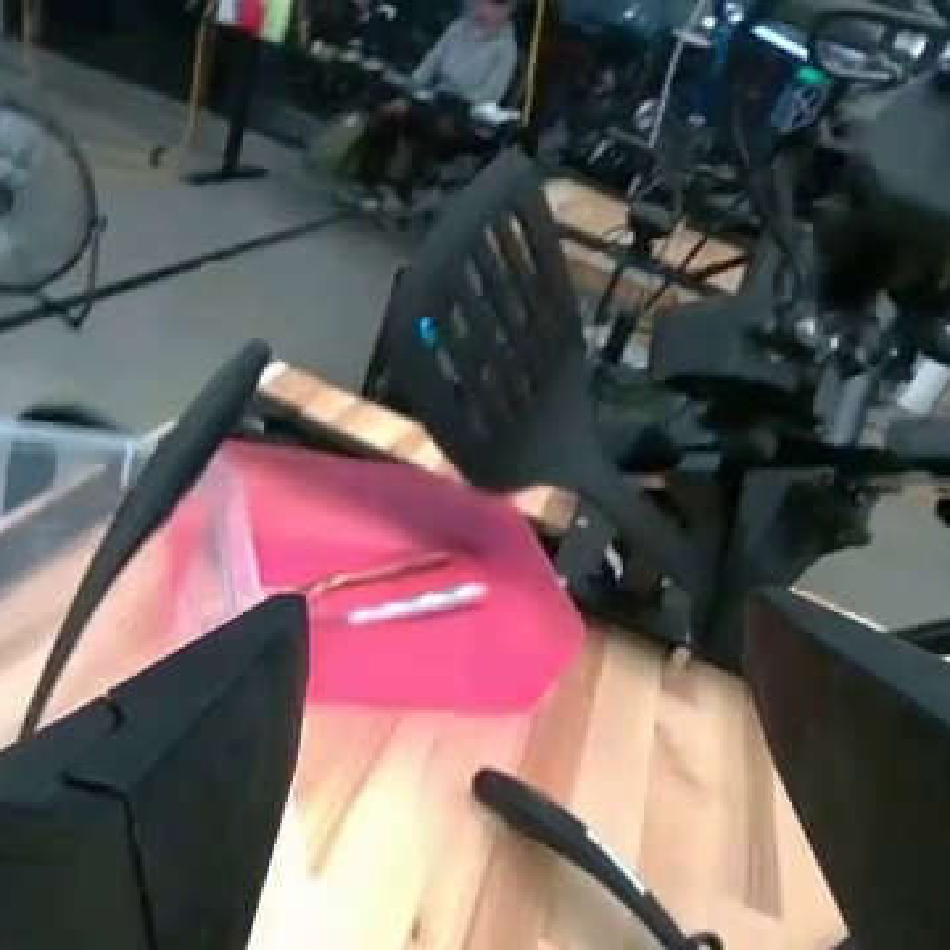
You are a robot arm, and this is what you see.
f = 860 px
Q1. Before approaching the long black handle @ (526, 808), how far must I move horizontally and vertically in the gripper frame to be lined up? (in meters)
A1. 0.025 meters to the right, 0.270 meters down

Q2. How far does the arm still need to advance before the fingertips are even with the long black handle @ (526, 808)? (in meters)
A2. 0.280 meters

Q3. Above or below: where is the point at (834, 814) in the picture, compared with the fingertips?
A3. below

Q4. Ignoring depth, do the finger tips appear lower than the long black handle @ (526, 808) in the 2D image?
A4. no

